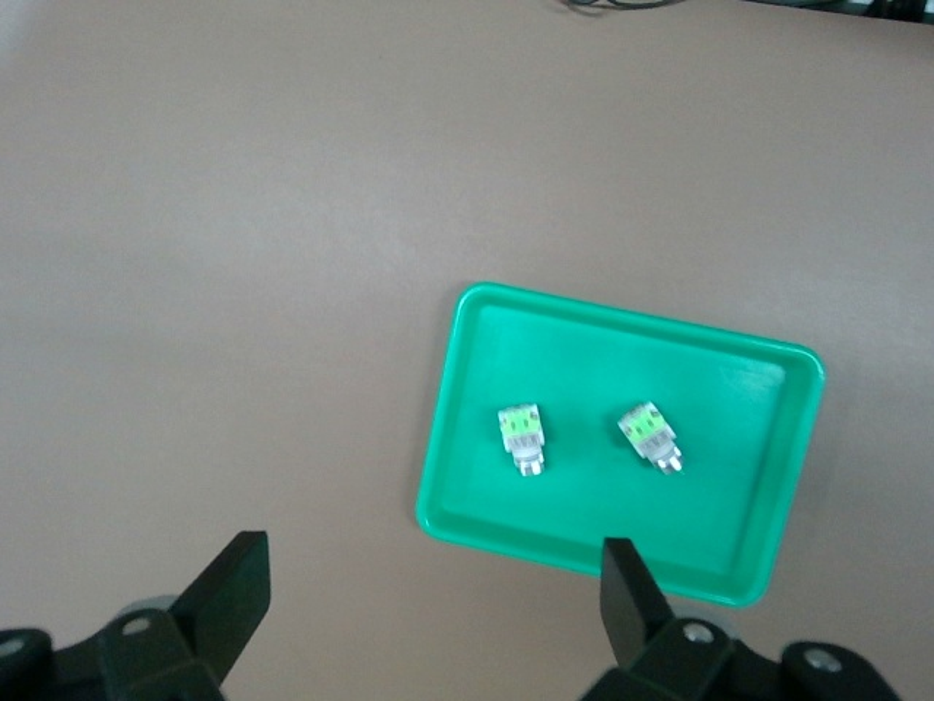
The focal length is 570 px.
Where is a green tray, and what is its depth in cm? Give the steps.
Position in the image: (737, 395)
Edges: (437, 408), (796, 481)
Apparent span = sqrt((796 - 437)^2 + (481 - 408)^2) = 366 px
Physical span: about 33.7 cm
Depth = focal length * physical span / apparent span = 570 * 33.7 / 366 = 52.5 cm
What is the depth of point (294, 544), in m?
0.588
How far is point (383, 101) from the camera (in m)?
0.532
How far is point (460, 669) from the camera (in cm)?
58.7
